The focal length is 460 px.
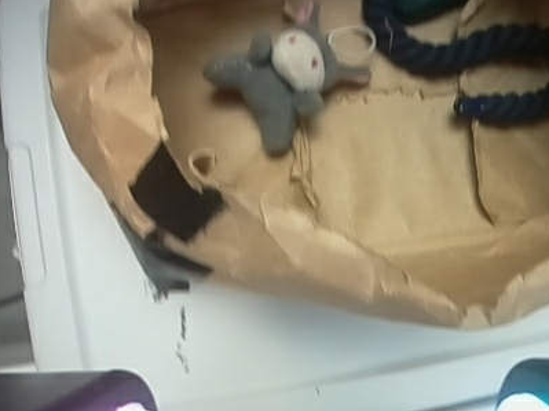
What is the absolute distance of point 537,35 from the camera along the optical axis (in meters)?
0.248

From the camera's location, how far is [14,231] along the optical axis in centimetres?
29.1

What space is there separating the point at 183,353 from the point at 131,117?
0.154 metres

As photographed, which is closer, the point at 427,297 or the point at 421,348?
the point at 427,297

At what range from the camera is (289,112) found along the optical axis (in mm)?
247

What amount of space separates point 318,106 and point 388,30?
0.070 metres

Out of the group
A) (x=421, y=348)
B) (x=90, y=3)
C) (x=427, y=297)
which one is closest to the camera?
(x=427, y=297)

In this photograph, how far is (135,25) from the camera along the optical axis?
0.167 m

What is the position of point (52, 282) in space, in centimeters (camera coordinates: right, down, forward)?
(-12.8, 4.4, 26.6)

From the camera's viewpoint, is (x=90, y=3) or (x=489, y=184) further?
(x=489, y=184)

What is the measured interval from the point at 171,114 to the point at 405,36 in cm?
14.4

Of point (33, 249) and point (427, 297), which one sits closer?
point (427, 297)

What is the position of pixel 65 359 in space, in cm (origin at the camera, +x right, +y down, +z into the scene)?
(-12.1, 8.8, 25.9)

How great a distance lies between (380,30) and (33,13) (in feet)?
0.710

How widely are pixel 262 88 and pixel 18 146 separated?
15.4 centimetres

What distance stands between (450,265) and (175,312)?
0.518 feet

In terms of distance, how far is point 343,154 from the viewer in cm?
27.1

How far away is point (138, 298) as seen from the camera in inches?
10.30

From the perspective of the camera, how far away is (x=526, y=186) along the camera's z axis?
259 mm

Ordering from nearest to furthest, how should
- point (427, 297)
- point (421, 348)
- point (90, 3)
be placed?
point (427, 297) < point (90, 3) < point (421, 348)

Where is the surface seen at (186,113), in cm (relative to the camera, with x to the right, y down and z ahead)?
(-5.1, -5.4, 27.3)

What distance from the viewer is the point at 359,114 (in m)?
0.274

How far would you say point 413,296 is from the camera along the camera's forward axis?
13.0 cm
